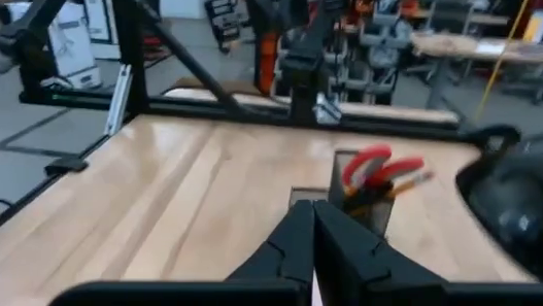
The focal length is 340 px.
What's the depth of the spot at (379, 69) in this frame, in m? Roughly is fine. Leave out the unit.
2.2
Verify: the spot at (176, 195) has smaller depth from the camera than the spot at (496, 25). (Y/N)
Y
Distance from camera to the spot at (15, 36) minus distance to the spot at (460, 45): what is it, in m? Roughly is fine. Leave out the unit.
-1.4
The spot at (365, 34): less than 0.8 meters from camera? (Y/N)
N
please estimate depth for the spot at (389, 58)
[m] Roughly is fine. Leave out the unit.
2.1
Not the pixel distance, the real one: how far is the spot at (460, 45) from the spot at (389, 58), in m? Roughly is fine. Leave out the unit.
0.5
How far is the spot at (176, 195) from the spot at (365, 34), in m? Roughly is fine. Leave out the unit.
1.9
